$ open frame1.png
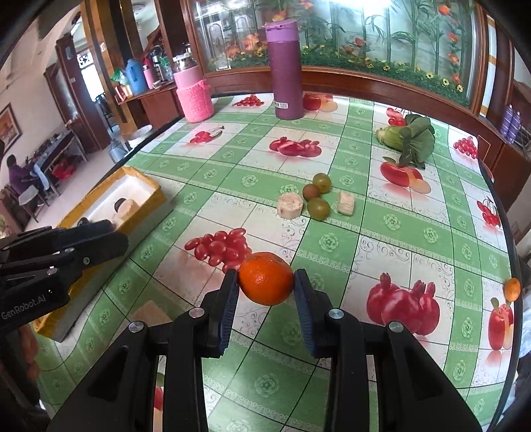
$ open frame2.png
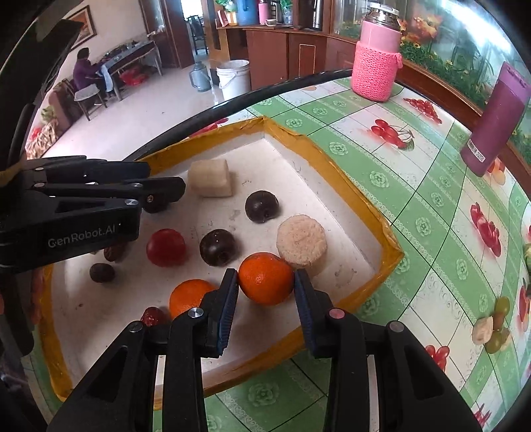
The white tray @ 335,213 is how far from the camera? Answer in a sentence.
That's 158 millimetres.
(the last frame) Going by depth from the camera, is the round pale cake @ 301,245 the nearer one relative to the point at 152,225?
Yes
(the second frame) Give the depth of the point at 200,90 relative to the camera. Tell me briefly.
Around 1847 millimetres.
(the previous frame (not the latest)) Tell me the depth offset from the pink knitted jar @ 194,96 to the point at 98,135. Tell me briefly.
Around 2063 millimetres deeper.
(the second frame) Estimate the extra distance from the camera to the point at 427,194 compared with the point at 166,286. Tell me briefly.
30 millimetres.
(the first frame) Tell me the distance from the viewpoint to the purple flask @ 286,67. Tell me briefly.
Somewhere near 303 millimetres.
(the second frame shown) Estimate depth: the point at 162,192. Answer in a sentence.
That's 127 millimetres.
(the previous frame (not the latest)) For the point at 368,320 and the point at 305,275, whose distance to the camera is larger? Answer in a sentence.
My answer is the point at 368,320.
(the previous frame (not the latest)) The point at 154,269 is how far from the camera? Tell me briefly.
Somewhere near 208 millimetres.
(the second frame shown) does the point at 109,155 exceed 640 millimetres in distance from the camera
Yes
